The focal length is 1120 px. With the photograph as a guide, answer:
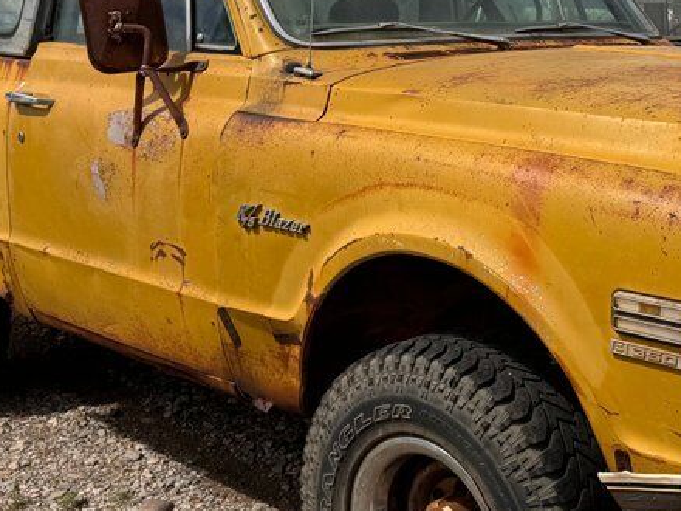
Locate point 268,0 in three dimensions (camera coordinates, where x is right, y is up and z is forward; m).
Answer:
(-0.19, 0.68, 3.00)

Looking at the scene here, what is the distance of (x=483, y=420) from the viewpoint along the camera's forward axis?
2299 millimetres

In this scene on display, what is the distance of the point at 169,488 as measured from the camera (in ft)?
12.5

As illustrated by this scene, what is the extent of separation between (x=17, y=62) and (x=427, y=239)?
6.31 ft

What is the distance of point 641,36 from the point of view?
359 cm

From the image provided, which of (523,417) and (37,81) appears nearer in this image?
(523,417)

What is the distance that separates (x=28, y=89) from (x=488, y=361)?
195 centimetres

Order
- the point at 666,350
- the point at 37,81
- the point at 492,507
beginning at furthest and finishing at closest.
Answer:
1. the point at 37,81
2. the point at 492,507
3. the point at 666,350

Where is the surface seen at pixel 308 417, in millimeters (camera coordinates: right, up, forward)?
(-75, -420, 3072)

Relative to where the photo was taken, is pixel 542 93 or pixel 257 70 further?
pixel 257 70

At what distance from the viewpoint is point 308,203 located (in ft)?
8.73

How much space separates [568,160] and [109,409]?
9.15ft

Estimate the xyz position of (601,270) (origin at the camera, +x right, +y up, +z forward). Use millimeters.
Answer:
(483, -29, 2057)

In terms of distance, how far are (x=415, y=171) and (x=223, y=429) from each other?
2.12 meters

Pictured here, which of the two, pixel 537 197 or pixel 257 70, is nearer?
pixel 537 197

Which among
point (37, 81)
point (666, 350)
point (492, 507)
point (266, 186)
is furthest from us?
point (37, 81)

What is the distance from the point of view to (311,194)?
2.65 metres

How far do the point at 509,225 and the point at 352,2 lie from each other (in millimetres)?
1179

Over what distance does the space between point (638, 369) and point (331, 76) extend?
1159 mm

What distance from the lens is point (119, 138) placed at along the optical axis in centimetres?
323

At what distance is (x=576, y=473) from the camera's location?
222cm

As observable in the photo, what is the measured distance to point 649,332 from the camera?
200 cm

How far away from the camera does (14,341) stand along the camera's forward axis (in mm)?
5368
